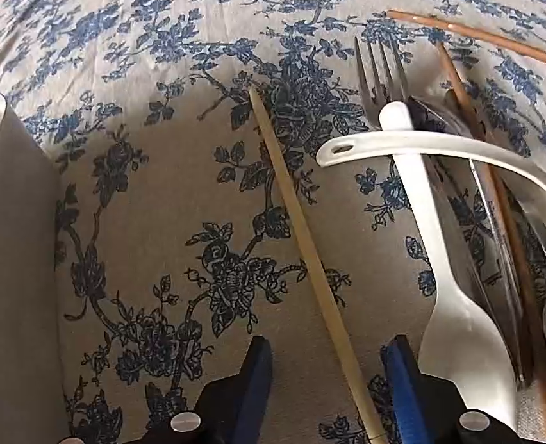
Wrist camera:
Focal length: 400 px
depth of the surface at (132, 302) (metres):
0.145
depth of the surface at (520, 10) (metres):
0.237
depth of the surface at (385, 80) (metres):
0.195
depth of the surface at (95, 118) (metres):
0.206
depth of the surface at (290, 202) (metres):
0.157
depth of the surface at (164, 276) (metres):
0.149
